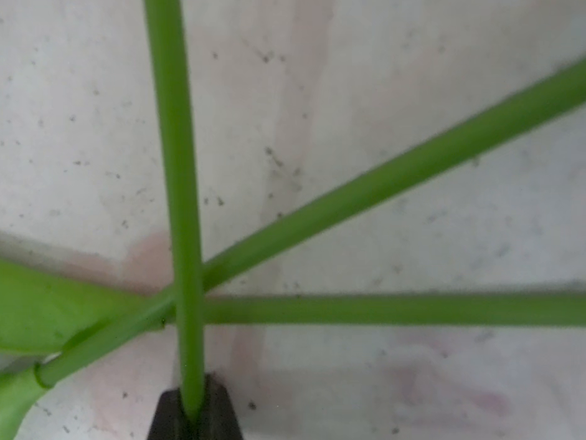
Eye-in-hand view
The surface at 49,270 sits 0.092 meters from the camera.
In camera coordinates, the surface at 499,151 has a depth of 0.075 meters.
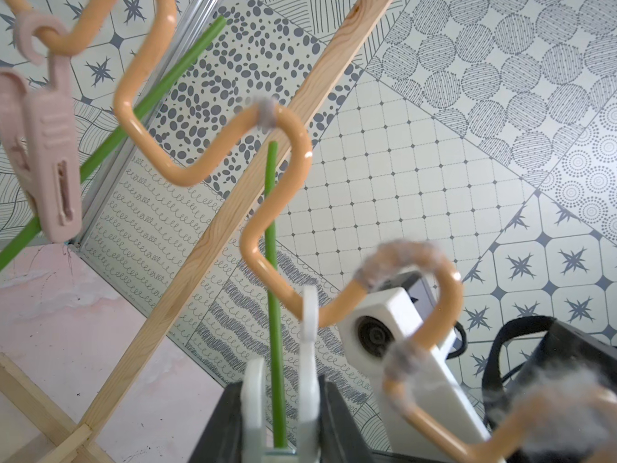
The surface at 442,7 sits 0.551 meters from the camera.
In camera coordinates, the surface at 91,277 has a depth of 0.557 meters.
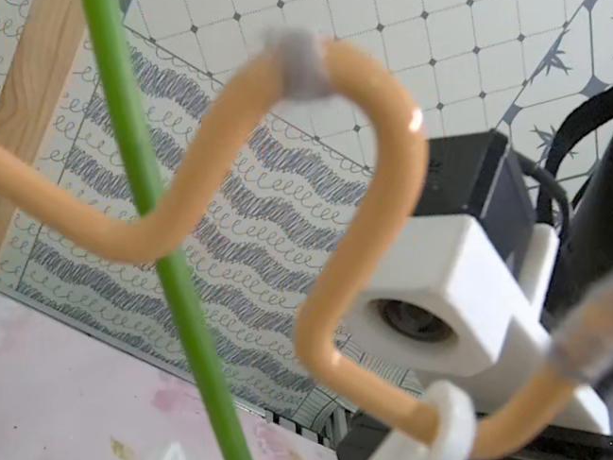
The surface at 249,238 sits 0.677 meters from the camera.
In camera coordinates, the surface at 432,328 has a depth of 0.147 meters.
